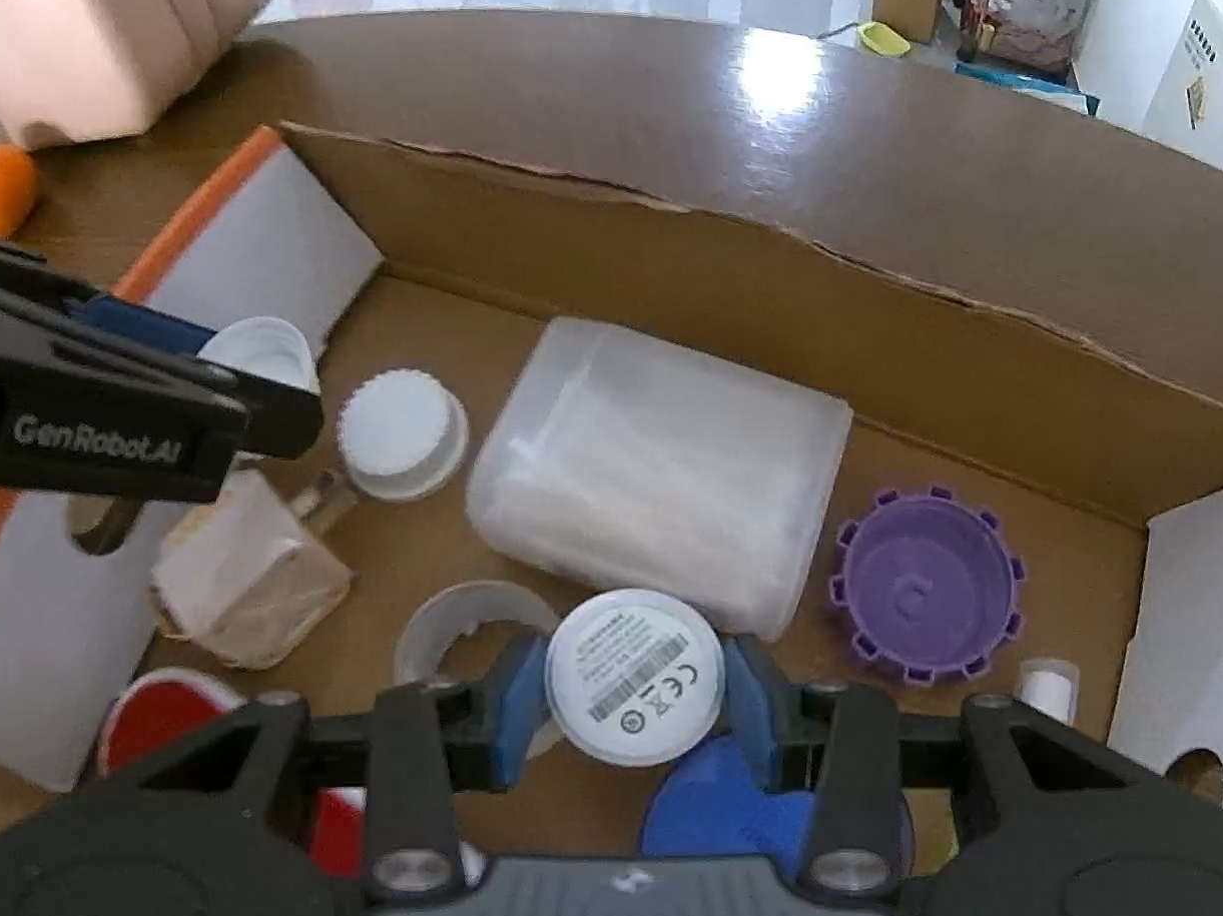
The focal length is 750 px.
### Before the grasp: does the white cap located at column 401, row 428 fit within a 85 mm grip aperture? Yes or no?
Yes

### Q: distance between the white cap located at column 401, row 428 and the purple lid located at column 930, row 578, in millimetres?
The 3D distance between the white cap located at column 401, row 428 and the purple lid located at column 930, row 578 comes to 154 mm.

